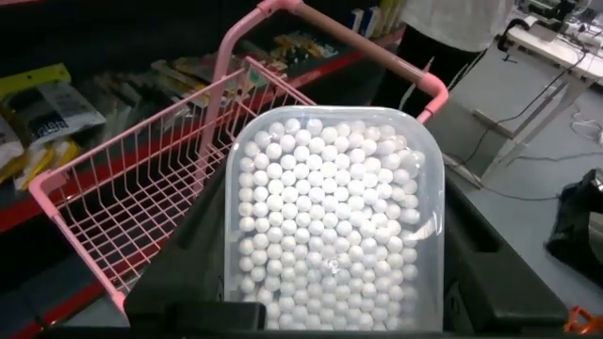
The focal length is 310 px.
How far from the camera would you say the point at x=134, y=16 is, in m? Just the number.

0.86

How far from the camera would you say the point at x=115, y=57 is, in m? Just the number.

0.89

I want to know how far the point at x=465, y=169 is from the camera. (in m) Just the number.

1.82

The point at x=551, y=162 from the point at x=134, y=16, distance, in m? Just the number.

2.48

What is the distance between the camera and the point at x=267, y=42, in m? Just the number.

1.21

Figure out whether the point at x=505, y=200 or the point at x=551, y=162 is nearer the camera.

point at x=505, y=200

is the point at x=92, y=138 closer than 1 meter to the camera
(yes/no)

Yes.

how far between the point at x=465, y=169 and the point at x=267, y=42
(in m) Just the number.

1.35

